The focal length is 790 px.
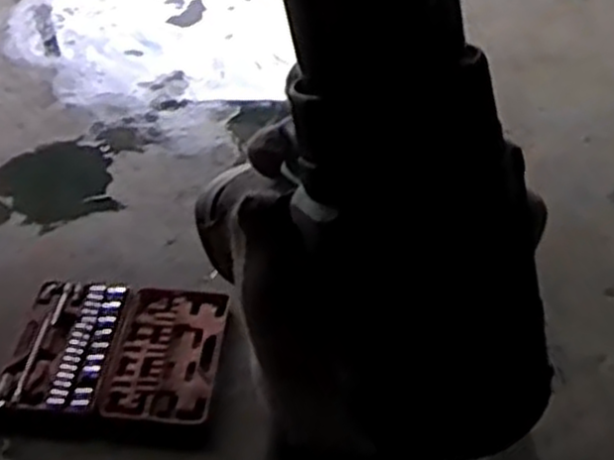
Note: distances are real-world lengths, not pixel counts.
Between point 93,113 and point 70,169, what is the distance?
29.1cm

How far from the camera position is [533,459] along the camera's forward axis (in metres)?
1.777

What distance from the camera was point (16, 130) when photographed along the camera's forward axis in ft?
8.476

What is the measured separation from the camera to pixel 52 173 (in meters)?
2.408

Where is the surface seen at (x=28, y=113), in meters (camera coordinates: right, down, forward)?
(-0.915, -0.383, 2.649)

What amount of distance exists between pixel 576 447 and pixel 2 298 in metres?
1.430

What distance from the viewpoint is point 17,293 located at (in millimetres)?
2050

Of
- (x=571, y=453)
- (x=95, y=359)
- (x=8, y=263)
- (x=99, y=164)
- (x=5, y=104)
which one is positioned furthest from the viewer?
(x=5, y=104)

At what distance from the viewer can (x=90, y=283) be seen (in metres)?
2.050

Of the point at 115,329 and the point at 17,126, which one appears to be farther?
the point at 17,126

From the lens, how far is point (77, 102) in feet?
8.739

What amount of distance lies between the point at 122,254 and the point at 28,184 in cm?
48.4

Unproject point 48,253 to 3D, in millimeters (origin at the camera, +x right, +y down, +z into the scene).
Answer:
(-692, 62, 2155)

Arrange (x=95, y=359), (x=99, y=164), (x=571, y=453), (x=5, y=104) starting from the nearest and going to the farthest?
(x=571, y=453) → (x=95, y=359) → (x=99, y=164) → (x=5, y=104)

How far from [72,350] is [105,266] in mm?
249

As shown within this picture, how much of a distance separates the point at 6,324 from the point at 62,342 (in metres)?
0.152

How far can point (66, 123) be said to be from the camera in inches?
102.15

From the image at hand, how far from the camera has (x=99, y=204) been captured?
7.465 feet

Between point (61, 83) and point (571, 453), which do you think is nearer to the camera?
point (571, 453)

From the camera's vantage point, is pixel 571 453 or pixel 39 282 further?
pixel 39 282

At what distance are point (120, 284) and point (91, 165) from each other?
1.674 feet

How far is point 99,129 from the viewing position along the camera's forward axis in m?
2.548

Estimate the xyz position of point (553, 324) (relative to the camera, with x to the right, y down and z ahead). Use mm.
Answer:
(677, 260, 2155)
